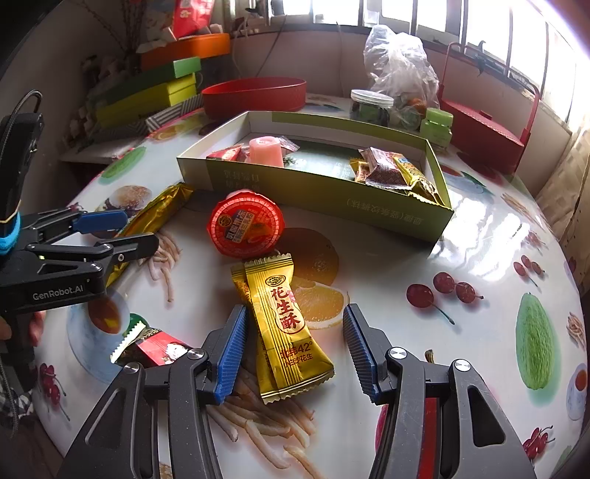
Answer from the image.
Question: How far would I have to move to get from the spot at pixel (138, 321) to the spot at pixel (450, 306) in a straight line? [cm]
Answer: Approximately 21.3 cm

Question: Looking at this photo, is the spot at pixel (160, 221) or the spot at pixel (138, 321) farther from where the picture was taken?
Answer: The spot at pixel (160, 221)

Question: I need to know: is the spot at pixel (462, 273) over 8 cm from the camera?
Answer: Yes

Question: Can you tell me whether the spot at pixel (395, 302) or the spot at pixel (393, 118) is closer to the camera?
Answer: The spot at pixel (395, 302)

